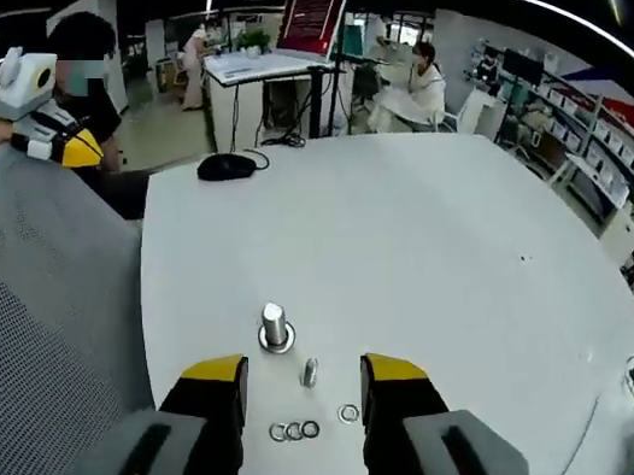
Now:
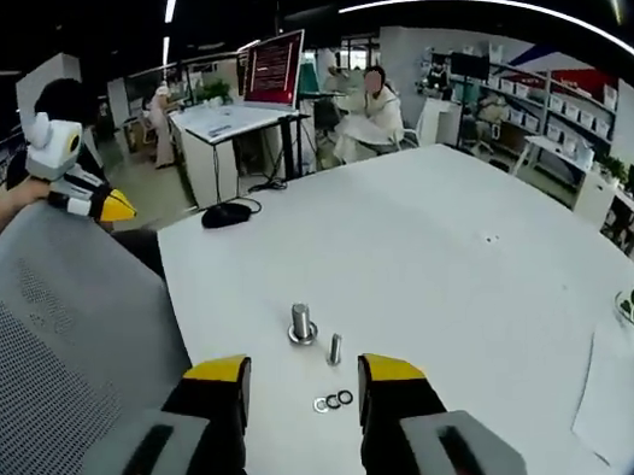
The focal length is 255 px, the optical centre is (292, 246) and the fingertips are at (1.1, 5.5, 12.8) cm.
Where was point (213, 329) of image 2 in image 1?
[179, 307]
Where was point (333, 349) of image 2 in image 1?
[307, 370]
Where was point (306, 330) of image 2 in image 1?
[281, 336]
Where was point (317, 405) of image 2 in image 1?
[276, 432]
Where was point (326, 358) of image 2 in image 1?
[299, 376]
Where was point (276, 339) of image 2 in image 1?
[246, 336]
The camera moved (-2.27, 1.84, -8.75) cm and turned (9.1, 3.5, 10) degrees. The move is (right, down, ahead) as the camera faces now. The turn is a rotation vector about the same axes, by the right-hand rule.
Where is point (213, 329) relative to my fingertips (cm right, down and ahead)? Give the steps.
Same point in image 1: (179, 307)
Lens distortion: small
With the camera's turn undone = (179, 307) rotated by (-9.1, -3.5, -10) degrees = (170, 377)
Shift in y = 377 − 329 = 48 px
Pixels from centre = 377 − 246 = 131 px
Depth = (focal length × move down − pixels from centre × move ahead) ÷ shift = (255 × 1.84 − 131 × (-8.75)) ÷ 48 = (469.2 − (-1146.25)) ÷ 48 = 1615.45 ÷ 48 = 33.7 cm
Right of the camera ≈ -11.2 cm
Down from the camera ≈ 11.9 cm
From the fingertips = (right, down, depth) − fingertips = (-11.2, 11.9, 33.7) − (1.1, 5.5, 12.8) = (-12.3, 6.4, 20.9) cm
Between the fingers? no
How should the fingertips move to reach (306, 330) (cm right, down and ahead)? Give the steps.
Same point in image 1: (281, 336)
Lens distortion: small
With the camera's turn undone = (281, 336) rotated by (-9.1, -3.5, -10) degrees = (285, 387)
Shift in y = 387 − 330 = 57 px
Pixels from centre = 387 − 246 = 141 px
Depth = (focal length × move down − pixels from centre × move ahead) ÷ shift = (255 × 1.84 − 141 × (-8.75)) ÷ 57 = (469.2 − (-1233.75)) ÷ 57 = 1702.95 ÷ 57 = 29.9 cm
Right of the camera ≈ 1.8 cm
Down from the camera ≈ 10.3 cm
From the fingertips = (right, down, depth) − fingertips = (1.8, 10.3, 29.9) − (1.1, 5.5, 12.8) = (0.7, 4.8, 17.1) cm
Between the fingers? no
